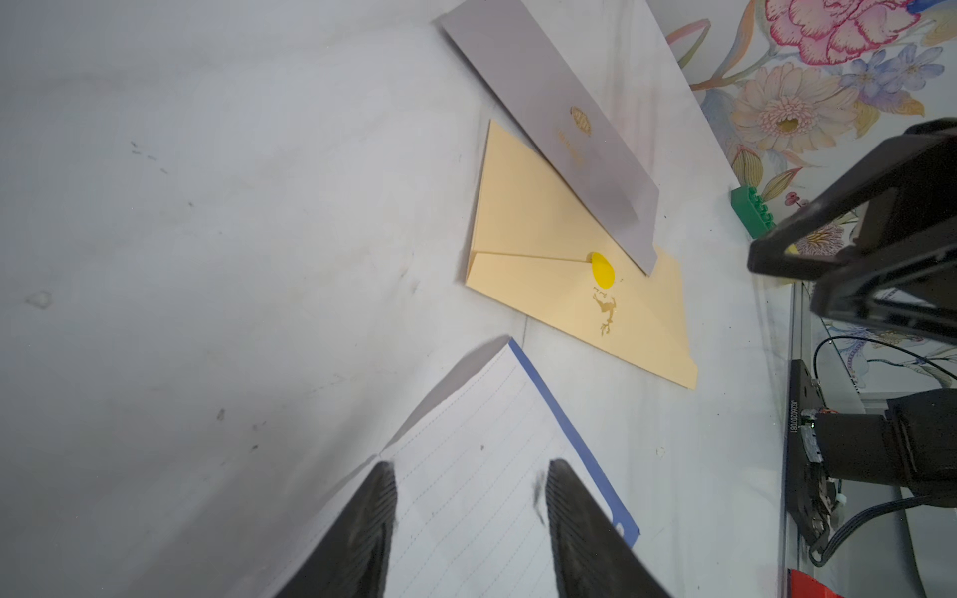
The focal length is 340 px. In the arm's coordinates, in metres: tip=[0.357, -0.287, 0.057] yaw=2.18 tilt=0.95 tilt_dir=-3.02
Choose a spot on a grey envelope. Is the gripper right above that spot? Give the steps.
Grey envelope: at (549, 118)
Spot straight below the gripper: (408, 462)
Gap right in the image ≈ 0.094 m
Gap up in the image ≈ 0.208 m
Image right, in the arm's axes = (cos(yaw), sin(yaw)) = (cos(2.18), sin(2.18)) = (-0.572, 0.820)
Image up, in the arm's axes = (-sin(yaw), cos(yaw)) = (-0.820, -0.572)
Move = gap right × image right + gap up × image up = 0.094 × (-0.572, 0.820) + 0.208 × (-0.820, -0.572) = (-0.224, -0.042) m
Target = tip + move = (0.357, -0.287) + (-0.224, -0.042) = (0.133, -0.329) m
Distance to move = √((-0.224)² + (-0.042)²) = 0.228 m
Lined up (within 0.02 m)? 0.228 ≥ 0.02, so no
